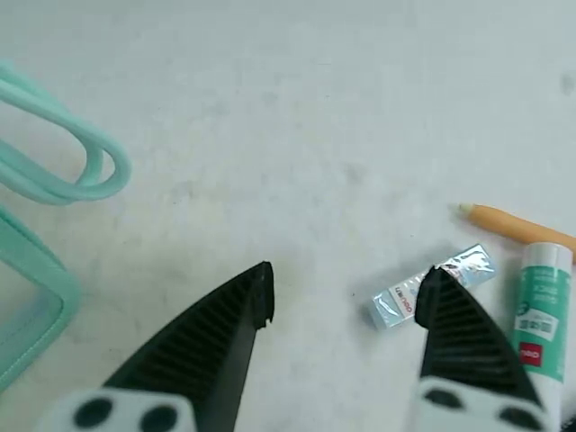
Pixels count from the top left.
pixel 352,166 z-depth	225 mm
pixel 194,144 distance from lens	225 mm
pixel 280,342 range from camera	190 mm
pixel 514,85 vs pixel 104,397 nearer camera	pixel 104,397
